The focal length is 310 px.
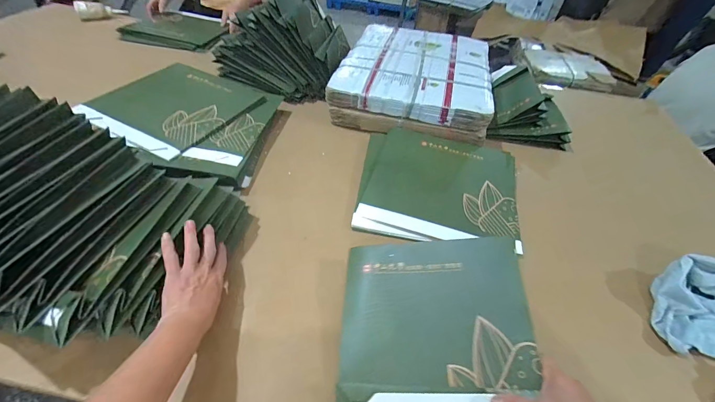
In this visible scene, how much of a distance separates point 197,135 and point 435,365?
0.67 metres

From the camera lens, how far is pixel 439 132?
81.4 cm

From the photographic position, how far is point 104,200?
446 mm

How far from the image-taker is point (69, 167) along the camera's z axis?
45.8 cm

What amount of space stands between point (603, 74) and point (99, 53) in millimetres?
2501

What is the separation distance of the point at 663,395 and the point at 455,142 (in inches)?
23.72

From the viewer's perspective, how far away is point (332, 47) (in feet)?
3.04

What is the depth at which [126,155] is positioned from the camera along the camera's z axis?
1.594 feet

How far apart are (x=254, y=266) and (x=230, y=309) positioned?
0.277ft

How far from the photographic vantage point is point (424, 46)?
3.183 feet

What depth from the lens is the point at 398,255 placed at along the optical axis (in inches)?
20.94

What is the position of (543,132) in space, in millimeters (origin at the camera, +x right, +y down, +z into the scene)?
(515, -190, 861)

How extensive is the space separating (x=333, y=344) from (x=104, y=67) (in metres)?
1.40

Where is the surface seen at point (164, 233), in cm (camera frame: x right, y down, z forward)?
(-27.9, 4.7, 44.9)

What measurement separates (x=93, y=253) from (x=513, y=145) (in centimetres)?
94.1

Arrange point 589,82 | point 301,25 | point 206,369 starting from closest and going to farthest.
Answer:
point 206,369 → point 301,25 → point 589,82

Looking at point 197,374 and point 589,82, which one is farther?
point 589,82

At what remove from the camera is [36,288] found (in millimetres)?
370

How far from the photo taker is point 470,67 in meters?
0.92

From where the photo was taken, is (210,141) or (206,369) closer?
(206,369)

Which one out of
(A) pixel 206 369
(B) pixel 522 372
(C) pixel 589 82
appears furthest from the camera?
(C) pixel 589 82

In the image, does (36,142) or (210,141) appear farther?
(210,141)

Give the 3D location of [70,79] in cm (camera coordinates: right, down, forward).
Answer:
(-104.1, -44.1, 112.9)
